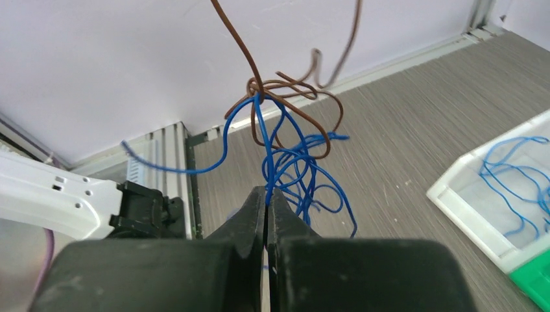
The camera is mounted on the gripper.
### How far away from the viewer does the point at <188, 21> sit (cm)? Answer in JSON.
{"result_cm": 49.7}

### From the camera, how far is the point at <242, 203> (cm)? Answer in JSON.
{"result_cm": 47.8}

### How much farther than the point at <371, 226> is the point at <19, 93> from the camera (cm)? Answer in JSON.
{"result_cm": 10.9}

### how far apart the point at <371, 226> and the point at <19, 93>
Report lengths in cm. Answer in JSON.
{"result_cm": 65.4}

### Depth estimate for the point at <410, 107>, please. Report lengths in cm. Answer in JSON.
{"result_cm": 51.6}

